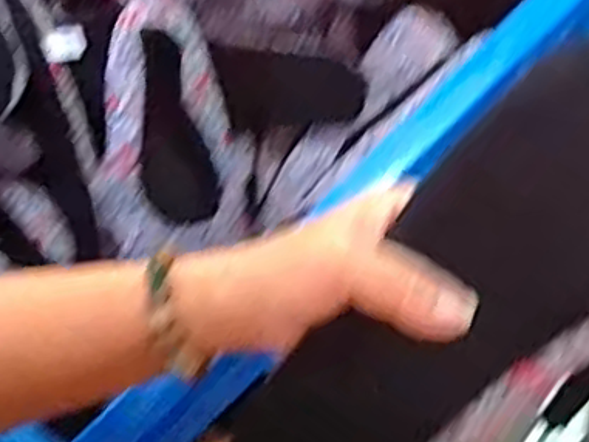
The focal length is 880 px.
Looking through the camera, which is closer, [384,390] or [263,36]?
[384,390]

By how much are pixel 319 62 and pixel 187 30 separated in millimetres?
129

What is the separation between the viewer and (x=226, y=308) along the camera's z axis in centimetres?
37.4

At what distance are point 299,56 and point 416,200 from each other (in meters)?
0.462

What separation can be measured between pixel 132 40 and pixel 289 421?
0.419 m

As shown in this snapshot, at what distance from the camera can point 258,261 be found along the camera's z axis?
1.225ft

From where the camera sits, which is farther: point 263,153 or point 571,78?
point 263,153

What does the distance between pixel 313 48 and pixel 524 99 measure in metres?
0.483

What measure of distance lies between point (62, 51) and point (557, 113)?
552 mm

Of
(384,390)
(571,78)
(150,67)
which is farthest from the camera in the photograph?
(150,67)

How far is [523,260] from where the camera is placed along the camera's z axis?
1.082 ft

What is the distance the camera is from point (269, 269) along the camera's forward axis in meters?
0.369

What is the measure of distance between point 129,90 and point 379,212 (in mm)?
402

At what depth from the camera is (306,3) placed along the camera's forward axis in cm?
79.2

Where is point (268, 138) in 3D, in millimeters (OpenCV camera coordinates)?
(-24, -76, 816)

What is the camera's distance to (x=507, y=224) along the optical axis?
0.334 metres

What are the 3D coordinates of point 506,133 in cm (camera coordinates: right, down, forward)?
(8.0, -3.3, 33.5)

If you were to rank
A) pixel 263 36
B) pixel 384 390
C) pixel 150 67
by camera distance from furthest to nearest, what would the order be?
1. pixel 263 36
2. pixel 150 67
3. pixel 384 390

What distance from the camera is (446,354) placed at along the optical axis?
0.344 m

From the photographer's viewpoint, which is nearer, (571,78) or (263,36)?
(571,78)

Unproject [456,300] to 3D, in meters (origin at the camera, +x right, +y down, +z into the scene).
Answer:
(0.061, 0.030, 0.333)

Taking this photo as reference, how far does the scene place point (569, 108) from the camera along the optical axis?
0.322 m

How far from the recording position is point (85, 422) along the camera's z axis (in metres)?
0.453
